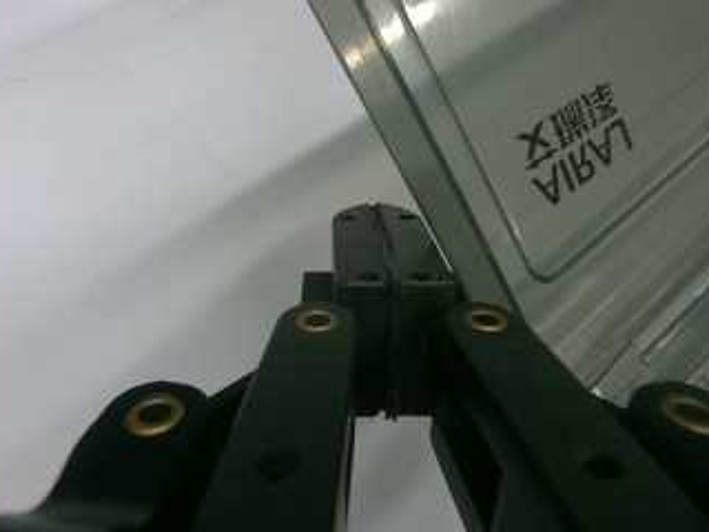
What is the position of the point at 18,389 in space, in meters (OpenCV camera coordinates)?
(-0.078, 0.029, 0.109)

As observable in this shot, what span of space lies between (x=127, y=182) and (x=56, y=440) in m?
0.068

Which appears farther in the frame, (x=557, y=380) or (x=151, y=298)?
(x=151, y=298)

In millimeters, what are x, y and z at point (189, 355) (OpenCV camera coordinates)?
(-40, 22, 116)

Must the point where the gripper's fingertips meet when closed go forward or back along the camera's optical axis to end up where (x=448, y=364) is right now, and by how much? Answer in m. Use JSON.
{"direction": "back", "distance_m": 0.032}

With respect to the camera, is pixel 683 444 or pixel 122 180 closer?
pixel 683 444

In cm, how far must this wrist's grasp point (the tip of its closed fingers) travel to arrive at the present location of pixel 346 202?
3.1

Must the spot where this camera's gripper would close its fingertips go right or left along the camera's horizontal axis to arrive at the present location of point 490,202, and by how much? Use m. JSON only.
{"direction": "right", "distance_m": 0.030}

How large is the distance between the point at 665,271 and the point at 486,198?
52 mm

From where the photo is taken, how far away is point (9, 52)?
0.473 ft

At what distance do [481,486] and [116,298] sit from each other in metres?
0.096

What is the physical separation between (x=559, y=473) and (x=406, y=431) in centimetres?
6.8

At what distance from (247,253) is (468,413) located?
76 mm

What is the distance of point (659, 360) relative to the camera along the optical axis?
116 millimetres

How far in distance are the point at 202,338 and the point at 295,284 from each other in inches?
1.05

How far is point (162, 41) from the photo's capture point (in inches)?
5.95

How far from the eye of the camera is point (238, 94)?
0.146m

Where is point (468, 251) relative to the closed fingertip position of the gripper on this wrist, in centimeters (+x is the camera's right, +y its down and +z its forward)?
(2.5, 0.1, 0.5)

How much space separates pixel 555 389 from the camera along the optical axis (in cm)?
6.2

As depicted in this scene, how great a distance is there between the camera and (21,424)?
0.106 meters

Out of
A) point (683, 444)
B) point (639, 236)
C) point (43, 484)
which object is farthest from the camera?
point (639, 236)

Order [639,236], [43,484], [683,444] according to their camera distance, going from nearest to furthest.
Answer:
1. [683,444]
2. [43,484]
3. [639,236]

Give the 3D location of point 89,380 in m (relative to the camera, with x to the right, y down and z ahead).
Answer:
(-0.063, 0.027, 0.111)

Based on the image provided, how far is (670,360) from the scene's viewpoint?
0.381 feet

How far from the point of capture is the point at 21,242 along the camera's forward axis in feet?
0.400

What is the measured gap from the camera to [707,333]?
0.117m
